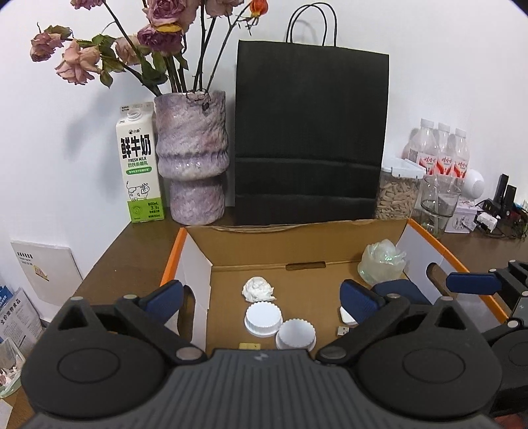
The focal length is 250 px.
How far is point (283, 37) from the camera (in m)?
0.387
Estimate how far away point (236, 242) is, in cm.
32.1
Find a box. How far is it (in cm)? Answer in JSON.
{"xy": [134, 128], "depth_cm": 38.2}
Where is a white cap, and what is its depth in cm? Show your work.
Position in the image: (263, 320)
Opposite edges: (244, 319), (282, 319)
Apparent size = 282 - 244 = 38 px
True size ≈ 3.9 cm
Depth = focal length · true size / apparent size = 250 · 3.9 / 38 = 25.7 cm
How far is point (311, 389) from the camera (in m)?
0.045
